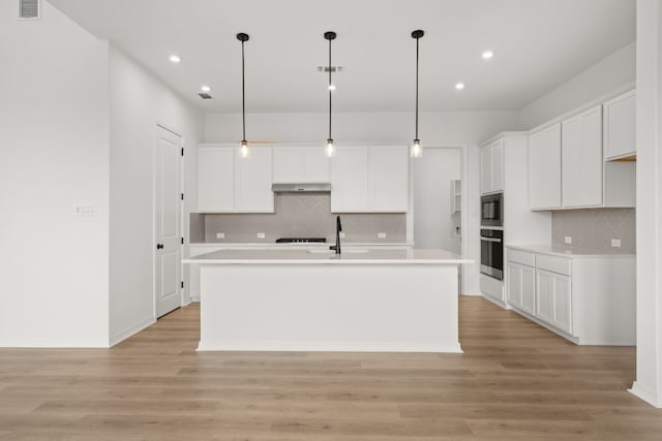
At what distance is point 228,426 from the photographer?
228 cm

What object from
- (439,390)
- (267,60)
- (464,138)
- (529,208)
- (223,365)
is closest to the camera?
(439,390)

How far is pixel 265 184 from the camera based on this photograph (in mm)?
6012

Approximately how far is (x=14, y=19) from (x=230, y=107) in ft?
8.87

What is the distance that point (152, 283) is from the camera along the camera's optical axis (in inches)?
179

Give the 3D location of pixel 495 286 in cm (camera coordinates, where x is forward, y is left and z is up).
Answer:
(553, -230, -92)

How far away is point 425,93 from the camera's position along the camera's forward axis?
17.5ft

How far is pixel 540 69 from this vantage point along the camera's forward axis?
4500mm

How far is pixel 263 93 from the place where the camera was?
209 inches

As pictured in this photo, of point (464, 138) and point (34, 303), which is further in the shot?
point (464, 138)

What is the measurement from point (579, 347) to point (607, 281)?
26.5 inches

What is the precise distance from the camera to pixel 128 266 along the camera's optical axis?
4027 mm

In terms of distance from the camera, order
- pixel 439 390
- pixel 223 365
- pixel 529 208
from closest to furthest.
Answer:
pixel 439 390 → pixel 223 365 → pixel 529 208

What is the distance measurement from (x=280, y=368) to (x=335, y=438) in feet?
3.61

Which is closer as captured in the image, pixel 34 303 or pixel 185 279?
pixel 34 303

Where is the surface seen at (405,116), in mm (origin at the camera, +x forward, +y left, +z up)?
(6258, -1184, 1649)

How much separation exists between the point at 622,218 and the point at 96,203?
202 inches

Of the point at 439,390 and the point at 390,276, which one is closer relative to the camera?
the point at 439,390

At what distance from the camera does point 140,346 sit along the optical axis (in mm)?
3730

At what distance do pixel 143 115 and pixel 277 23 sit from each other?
1.93 meters

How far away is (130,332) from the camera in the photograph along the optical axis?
13.4 ft

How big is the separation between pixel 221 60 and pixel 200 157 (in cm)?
213

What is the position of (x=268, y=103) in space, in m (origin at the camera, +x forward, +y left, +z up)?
(5.77, 0.91, 1.70)
